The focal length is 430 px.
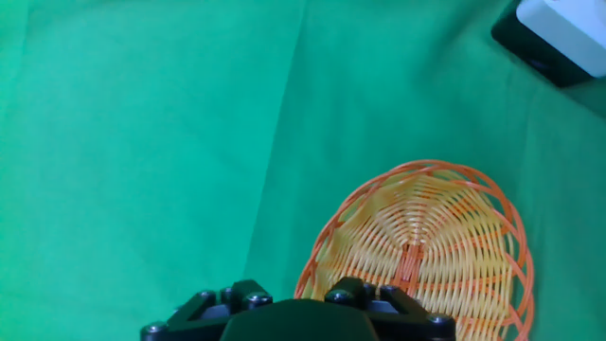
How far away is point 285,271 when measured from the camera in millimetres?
297

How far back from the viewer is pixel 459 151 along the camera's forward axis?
1.007 feet

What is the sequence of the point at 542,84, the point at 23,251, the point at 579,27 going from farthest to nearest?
the point at 542,84, the point at 23,251, the point at 579,27

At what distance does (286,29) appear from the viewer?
30.3 cm

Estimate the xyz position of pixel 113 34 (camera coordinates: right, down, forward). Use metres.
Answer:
(-0.133, -0.091, 0.297)

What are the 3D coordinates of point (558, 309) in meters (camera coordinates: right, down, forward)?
(0.181, 0.102, 0.308)

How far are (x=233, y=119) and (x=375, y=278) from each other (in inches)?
5.75

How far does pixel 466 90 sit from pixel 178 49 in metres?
0.206

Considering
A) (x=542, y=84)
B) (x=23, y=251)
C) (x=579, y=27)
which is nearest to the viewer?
(x=579, y=27)

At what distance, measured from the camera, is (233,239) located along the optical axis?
11.66 inches

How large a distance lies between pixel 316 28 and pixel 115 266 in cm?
21.5

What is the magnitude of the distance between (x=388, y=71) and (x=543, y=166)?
0.131m

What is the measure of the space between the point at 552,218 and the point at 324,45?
20.5 centimetres

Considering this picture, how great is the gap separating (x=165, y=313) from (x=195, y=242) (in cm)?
5.1

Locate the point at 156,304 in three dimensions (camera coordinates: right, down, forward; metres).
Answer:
(-0.101, 0.093, 0.291)

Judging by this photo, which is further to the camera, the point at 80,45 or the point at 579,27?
the point at 80,45

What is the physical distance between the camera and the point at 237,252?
0.296 m

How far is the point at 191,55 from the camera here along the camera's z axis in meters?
0.299

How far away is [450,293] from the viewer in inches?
11.48

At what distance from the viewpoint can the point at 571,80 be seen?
0.972 feet

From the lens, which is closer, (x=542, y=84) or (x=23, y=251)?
(x=23, y=251)

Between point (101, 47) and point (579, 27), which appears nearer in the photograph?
point (579, 27)

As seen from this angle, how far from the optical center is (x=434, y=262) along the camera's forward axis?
0.293 metres
